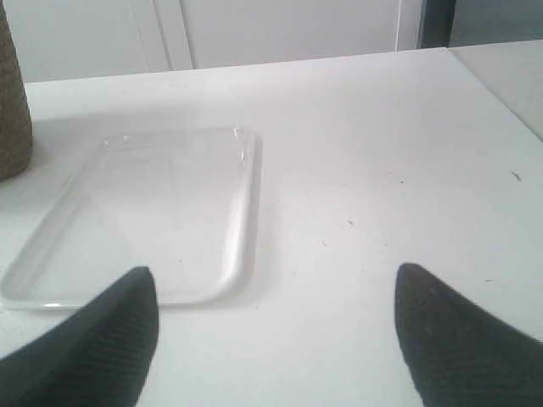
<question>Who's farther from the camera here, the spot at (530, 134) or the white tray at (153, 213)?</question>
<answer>spot at (530, 134)</answer>
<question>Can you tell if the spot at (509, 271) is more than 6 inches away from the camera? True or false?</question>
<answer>true</answer>
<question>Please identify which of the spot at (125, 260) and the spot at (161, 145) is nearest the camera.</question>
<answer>spot at (125, 260)</answer>
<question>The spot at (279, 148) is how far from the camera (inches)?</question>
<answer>18.8</answer>
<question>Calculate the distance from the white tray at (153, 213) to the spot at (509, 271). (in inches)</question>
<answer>11.7</answer>
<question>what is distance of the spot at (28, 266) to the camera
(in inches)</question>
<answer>13.7</answer>
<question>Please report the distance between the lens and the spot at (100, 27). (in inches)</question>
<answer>32.2</answer>
